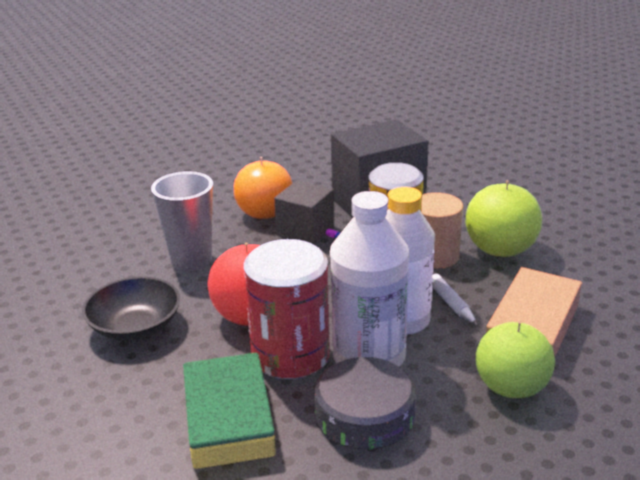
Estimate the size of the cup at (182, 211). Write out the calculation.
Physical size ≈ 10.9 cm
Opposite edges: (182, 172), (182, 270)
Size in pixels = 270 - 172 = 98 px
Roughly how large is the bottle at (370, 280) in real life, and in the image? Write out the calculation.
Physical size ≈ 15.0 cm
Opposite edges: (370, 192), (370, 356)
Size in pixels = 356 - 192 = 164 px
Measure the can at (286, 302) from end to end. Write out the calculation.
Physical size ≈ 12.5 cm
Opposite edges: (285, 240), (289, 378)
Size in pixels = sqrt((289 - 285)^2 + (378 - 240)^2) = 138 px
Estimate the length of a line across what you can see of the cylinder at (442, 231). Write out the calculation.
Physical size ≈ 8.2 cm
Opposite edges: (442, 193), (442, 267)
Size in pixels = 267 - 193 = 74 px
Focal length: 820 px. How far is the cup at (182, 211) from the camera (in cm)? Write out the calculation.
Depth = focal length * physical size / size in pixels = 820 * 10.9 / 98 = 91.2 cm
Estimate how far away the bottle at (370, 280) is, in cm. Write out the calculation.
Depth = focal length * physical size / size in pixels = 820 * 15.0 / 164 = 75.0 cm
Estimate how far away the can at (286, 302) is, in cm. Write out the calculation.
Depth = focal length * physical size / size in pixels = 820 * 12.5 / 138 = 74.3 cm
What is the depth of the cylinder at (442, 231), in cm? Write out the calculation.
Depth = focal length * physical size / size in pixels = 820 * 8.2 / 74 = 90.9 cm
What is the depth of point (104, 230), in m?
1.00
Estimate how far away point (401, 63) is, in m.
1.50
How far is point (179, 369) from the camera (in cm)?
77.1
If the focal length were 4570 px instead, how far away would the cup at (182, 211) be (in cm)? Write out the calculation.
Depth = focal length * physical size / size in pixels = 4570 * 10.9 / 98 = 508.3 cm
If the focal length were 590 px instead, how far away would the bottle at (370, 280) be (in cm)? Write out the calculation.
Depth = focal length * physical size / size in pixels = 590 * 15.0 / 164 = 54.0 cm
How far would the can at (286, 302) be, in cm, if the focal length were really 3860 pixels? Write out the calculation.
Depth = focal length * physical size / size in pixels = 3860 * 12.5 / 138 = 349.6 cm
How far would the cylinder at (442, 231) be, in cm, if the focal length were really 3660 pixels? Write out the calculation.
Depth = focal length * physical size / size in pixels = 3660 * 8.2 / 74 = 405.6 cm
